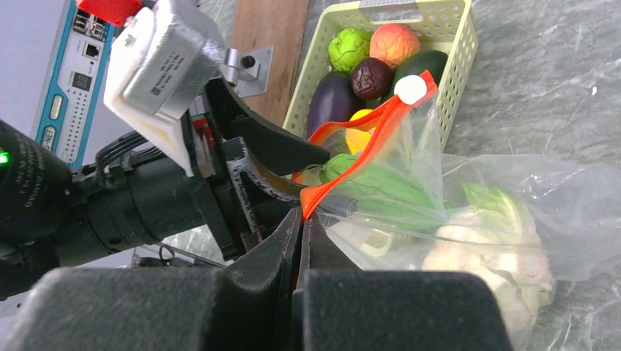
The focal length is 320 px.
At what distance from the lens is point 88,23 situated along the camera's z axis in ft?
1.108

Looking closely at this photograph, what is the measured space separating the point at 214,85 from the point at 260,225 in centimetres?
9.2

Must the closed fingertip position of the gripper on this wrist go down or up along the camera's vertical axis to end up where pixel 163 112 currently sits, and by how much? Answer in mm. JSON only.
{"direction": "up", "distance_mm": 45}

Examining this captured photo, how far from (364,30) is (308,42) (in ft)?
0.509

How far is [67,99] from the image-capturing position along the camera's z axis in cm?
32.9

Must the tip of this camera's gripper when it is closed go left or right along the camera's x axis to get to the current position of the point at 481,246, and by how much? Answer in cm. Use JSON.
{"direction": "right", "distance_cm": 14.4}

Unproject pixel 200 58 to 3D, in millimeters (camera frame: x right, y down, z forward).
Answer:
(-46, -46, 126)

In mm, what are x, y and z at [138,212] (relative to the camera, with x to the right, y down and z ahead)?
(-98, 21, 174)

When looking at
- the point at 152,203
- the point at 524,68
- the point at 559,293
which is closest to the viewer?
the point at 152,203

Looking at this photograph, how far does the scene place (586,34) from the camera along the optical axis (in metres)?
0.323

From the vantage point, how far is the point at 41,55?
32.0cm

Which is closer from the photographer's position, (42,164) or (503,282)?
(42,164)

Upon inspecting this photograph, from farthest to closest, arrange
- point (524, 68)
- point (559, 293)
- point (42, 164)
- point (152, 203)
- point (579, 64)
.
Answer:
point (524, 68) → point (579, 64) → point (559, 293) → point (152, 203) → point (42, 164)

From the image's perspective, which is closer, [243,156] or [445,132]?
[243,156]

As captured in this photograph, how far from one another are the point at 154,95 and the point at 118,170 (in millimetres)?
71

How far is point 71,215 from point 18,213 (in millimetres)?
35

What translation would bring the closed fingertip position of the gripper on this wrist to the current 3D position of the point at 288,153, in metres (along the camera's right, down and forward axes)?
(-0.016, -0.035, 0.100)

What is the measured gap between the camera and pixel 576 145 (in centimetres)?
31.1

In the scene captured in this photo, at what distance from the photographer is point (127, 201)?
0.171 metres

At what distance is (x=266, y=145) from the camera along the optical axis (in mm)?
239

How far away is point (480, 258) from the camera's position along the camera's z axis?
0.263 m

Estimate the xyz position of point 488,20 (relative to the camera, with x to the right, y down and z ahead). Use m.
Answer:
(0.212, -0.189, 0.387)

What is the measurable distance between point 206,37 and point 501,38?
14.89 inches

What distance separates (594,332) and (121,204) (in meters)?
0.388

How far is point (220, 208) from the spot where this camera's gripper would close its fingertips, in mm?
53

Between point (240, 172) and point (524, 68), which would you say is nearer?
point (240, 172)

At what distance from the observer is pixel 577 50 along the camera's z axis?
0.326 m
